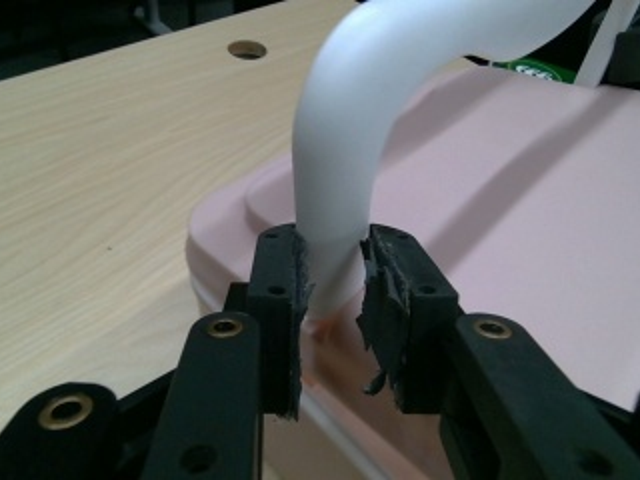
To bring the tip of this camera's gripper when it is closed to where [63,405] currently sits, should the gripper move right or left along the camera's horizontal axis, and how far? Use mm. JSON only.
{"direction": "left", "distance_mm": 38}

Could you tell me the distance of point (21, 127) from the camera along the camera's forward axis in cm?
39.0

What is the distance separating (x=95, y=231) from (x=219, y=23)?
14.92 inches

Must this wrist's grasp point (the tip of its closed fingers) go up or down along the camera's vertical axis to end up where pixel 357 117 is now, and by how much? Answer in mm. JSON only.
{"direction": "up", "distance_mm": 30}

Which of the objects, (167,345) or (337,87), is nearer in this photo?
(337,87)

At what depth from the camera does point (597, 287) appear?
13.3 centimetres

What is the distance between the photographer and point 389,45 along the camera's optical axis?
0.255ft

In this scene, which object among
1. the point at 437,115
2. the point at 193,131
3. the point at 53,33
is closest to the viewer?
the point at 437,115

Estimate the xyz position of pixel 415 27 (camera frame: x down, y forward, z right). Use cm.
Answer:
(-3.8, 7.7, 1.7)

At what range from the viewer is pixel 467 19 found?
0.267 ft

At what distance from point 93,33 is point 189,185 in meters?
1.678

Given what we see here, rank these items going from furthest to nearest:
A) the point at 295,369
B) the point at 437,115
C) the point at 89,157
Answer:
1. the point at 89,157
2. the point at 437,115
3. the point at 295,369

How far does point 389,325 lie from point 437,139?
5.04 inches

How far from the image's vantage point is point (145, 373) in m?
0.268

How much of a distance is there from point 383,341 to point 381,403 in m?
0.022

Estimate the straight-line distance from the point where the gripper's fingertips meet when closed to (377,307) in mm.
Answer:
28

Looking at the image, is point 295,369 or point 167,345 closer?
point 295,369

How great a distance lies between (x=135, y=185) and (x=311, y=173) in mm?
322

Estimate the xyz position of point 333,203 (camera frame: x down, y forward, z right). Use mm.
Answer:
(-8, 91, 3)

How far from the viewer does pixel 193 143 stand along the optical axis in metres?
0.414

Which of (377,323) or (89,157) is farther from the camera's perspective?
(89,157)

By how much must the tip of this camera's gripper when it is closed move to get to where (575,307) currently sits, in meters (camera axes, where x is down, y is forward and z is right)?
(0.011, 0.010, 0.068)

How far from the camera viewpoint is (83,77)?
455 mm

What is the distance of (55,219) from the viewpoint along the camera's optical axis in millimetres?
331

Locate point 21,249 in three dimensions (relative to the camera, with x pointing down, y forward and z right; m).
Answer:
(0.007, 0.309, -0.222)

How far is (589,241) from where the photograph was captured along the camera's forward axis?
0.154 meters
